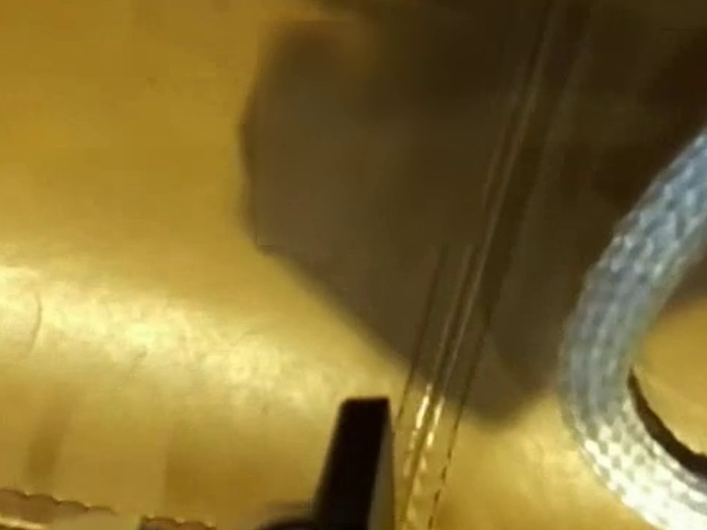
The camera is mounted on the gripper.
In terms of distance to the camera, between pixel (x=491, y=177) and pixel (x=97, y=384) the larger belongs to pixel (x=97, y=384).
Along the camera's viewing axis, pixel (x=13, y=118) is 19.2 centimetres out.
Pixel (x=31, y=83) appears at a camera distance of 18.8 centimetres.
